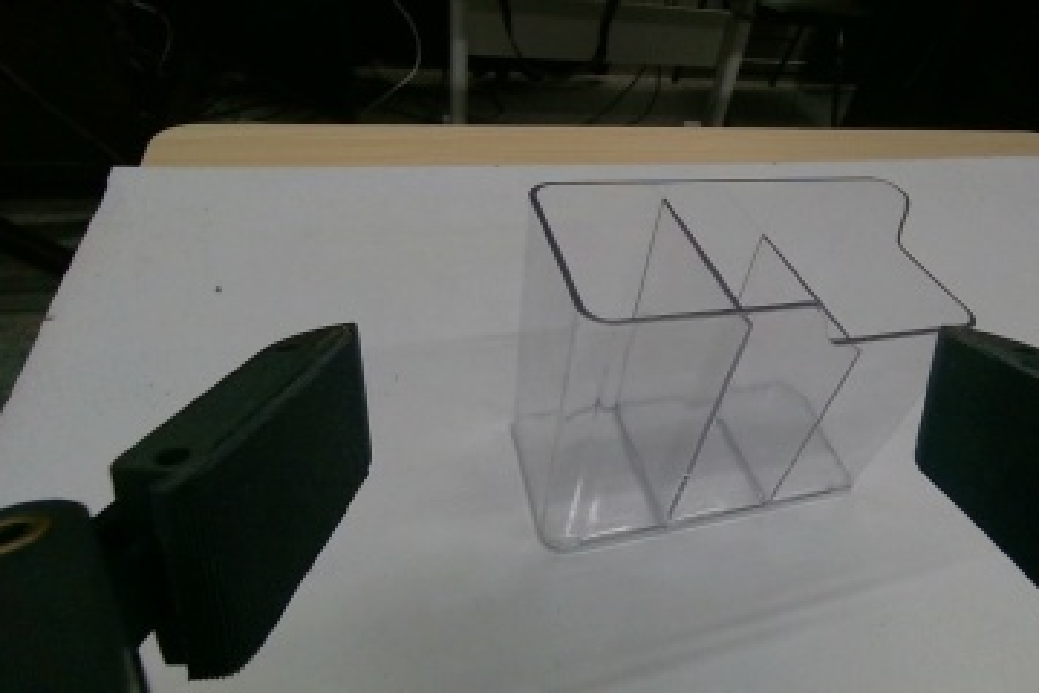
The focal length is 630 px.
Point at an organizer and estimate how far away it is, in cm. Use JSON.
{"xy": [699, 411], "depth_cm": 17.7}
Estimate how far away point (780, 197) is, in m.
0.207
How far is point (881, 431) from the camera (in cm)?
21.1
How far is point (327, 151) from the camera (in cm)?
41.1
